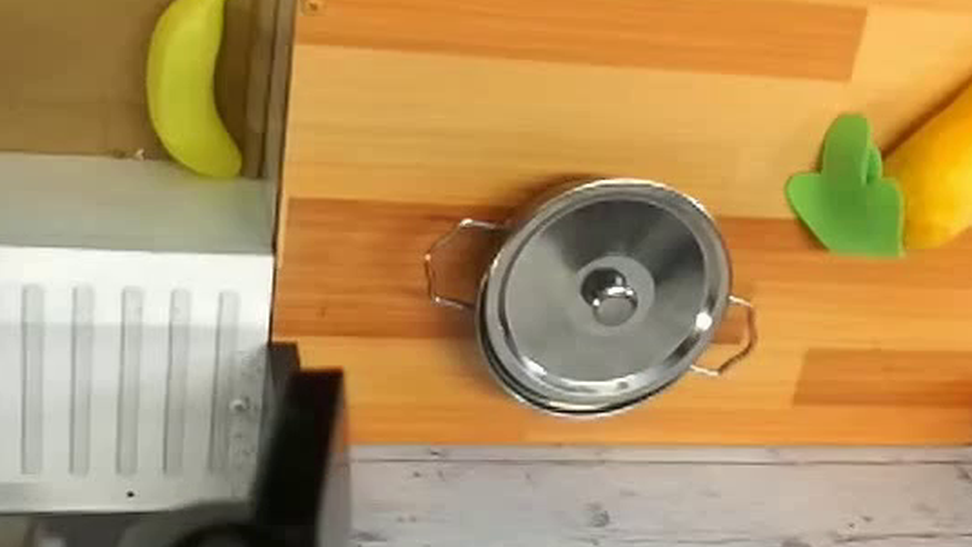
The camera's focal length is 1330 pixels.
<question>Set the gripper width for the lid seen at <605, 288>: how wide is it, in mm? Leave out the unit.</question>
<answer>103</answer>
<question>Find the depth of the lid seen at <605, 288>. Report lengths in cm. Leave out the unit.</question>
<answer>54.2</answer>
